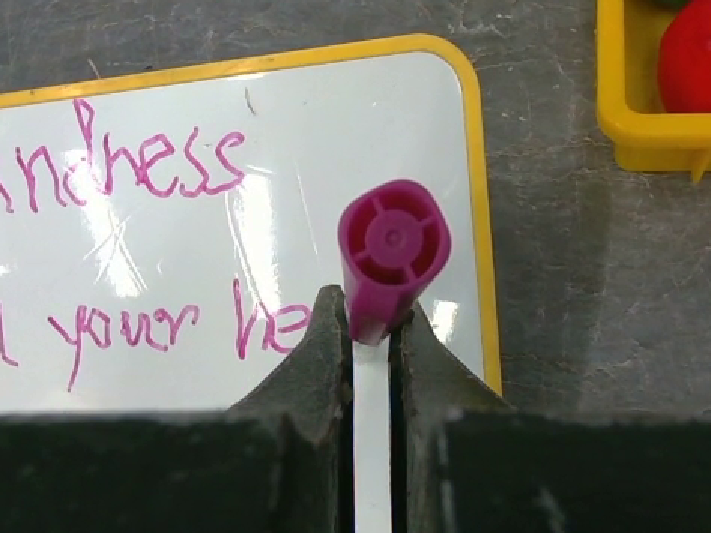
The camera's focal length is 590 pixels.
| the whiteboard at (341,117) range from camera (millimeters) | 204 |
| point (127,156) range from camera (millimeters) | 232 |
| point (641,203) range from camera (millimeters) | 297 |
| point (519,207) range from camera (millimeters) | 314 |
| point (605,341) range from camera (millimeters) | 280 |
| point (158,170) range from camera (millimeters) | 229 |
